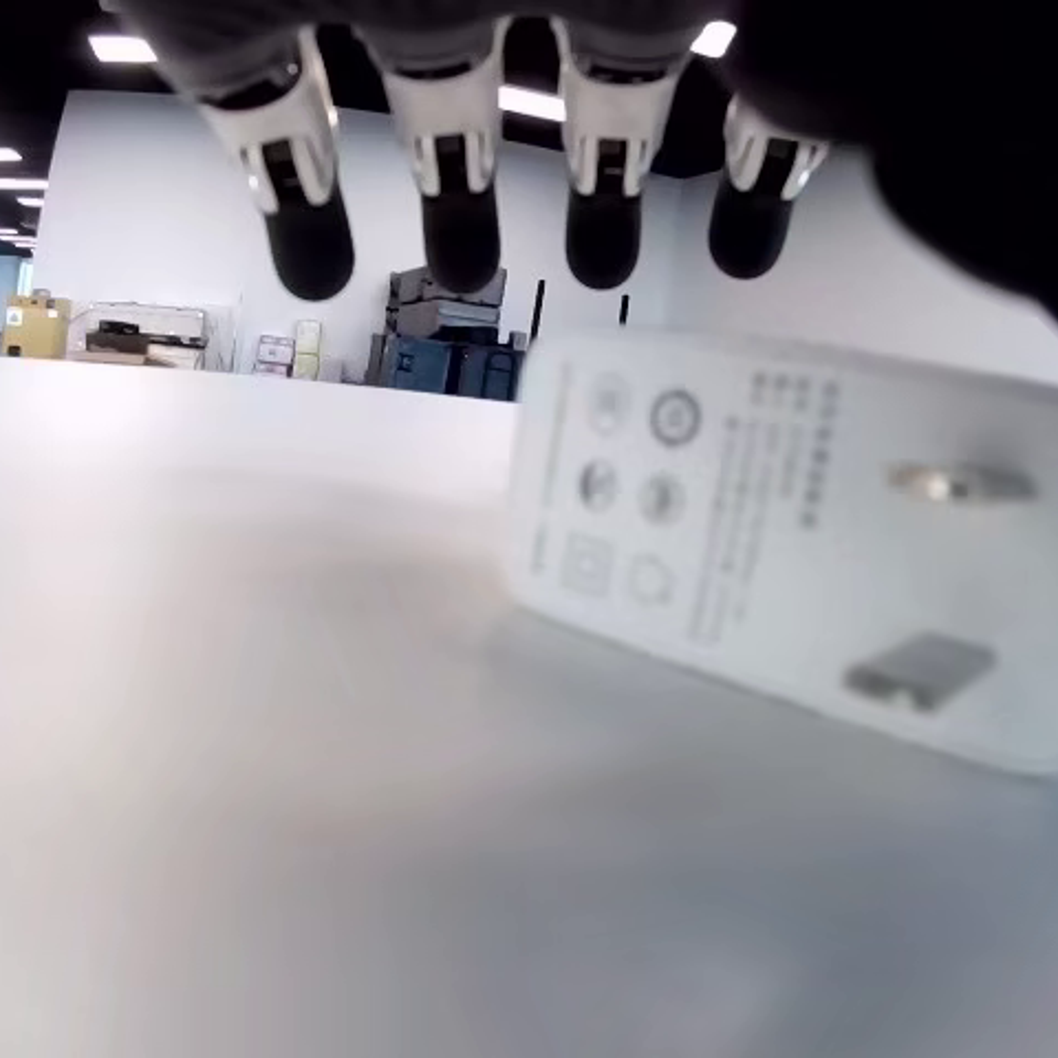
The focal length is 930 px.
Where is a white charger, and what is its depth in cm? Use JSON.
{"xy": [823, 541], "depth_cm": 6.2}
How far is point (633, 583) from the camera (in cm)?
7.4
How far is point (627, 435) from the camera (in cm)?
7.3
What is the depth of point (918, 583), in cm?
5.8
